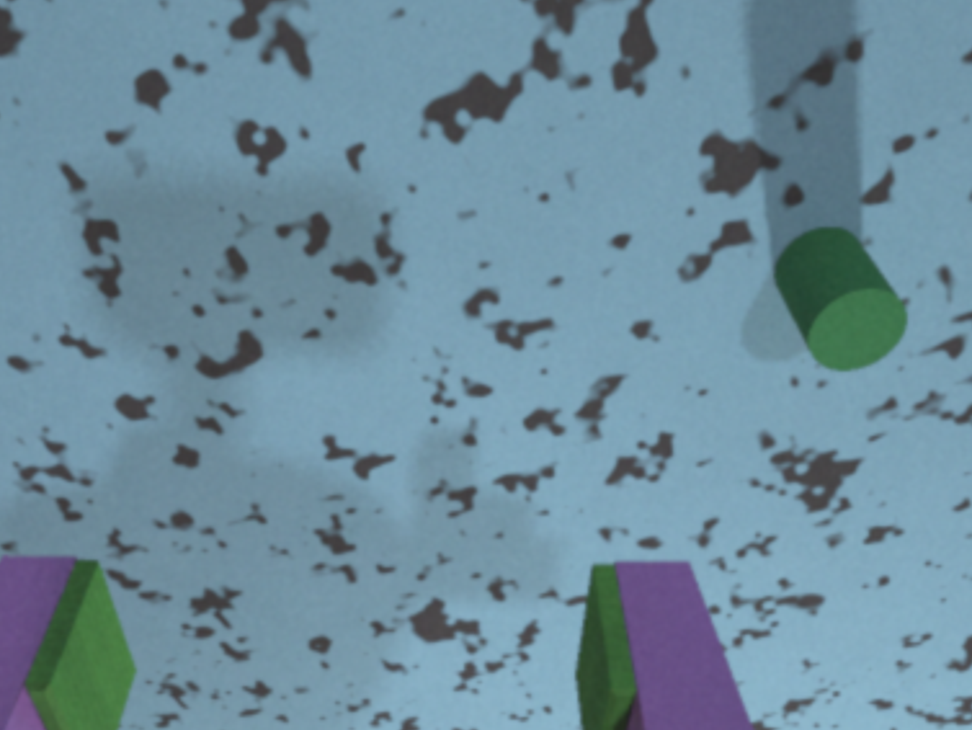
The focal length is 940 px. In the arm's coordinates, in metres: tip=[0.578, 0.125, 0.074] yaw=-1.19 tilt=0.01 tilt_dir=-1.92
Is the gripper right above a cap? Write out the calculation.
Cap: at (839, 300)
Spot straight below the gripper: (389, 225)
Offset right in the image ≈ 0.071 m
Offset up in the image ≈ -0.002 m
Image right, in the arm's axes = (cos(yaw), sin(yaw)) = (cos(-1.19), sin(-1.19)) = (0.372, -0.928)
Image up, in the arm's axes = (-sin(yaw), cos(yaw)) = (0.928, 0.372)
Move = offset right · image right + offset up · image up = 0.071 · (0.372, -0.928) + (-0.002) · (0.928, 0.372) = (0.025, -0.067) m
Target = tip + move = (0.578, 0.125) + (0.025, -0.067) = (0.603, 0.058) m
Length of the move = √(0.025² + (-0.067)²) = 0.072 m
Lined up (within 0.02 m)? 0.072 ≥ 0.02, so no
